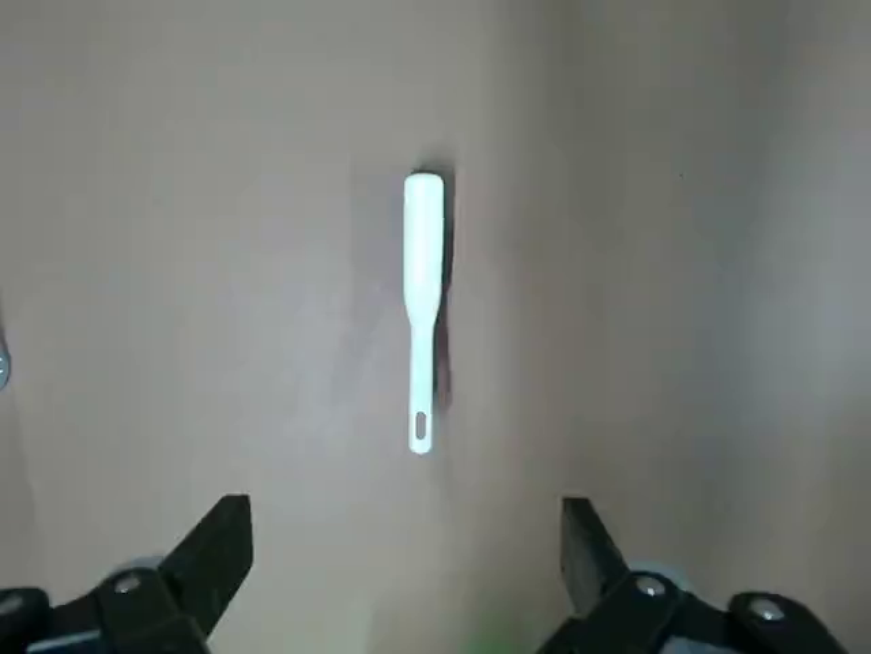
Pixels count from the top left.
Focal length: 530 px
Fingertips to the brush handle seen at (422, 380): how far? 38.6 cm.
